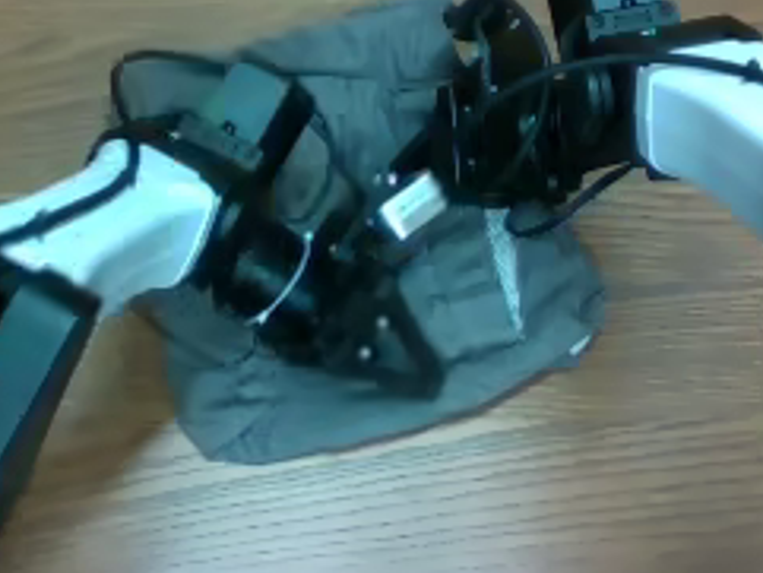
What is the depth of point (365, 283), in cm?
80.3
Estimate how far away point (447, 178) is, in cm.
85.1
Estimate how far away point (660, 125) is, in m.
0.686
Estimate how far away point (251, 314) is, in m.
0.828
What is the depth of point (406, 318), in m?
0.850
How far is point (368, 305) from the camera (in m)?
0.833
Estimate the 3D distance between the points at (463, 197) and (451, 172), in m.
0.019
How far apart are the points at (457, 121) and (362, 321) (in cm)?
13.1
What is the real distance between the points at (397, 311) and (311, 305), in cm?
5.8
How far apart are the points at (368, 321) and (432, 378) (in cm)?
6.3
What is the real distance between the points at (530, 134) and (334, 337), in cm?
16.7
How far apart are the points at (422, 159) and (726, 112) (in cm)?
32.0
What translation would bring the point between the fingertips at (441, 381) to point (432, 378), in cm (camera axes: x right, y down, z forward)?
-0.7, -0.3, -0.7
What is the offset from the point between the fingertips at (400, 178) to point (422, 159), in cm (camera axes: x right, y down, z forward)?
1.2, -1.2, -1.9
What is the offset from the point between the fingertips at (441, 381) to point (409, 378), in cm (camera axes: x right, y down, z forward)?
-2.1, -0.3, -1.4
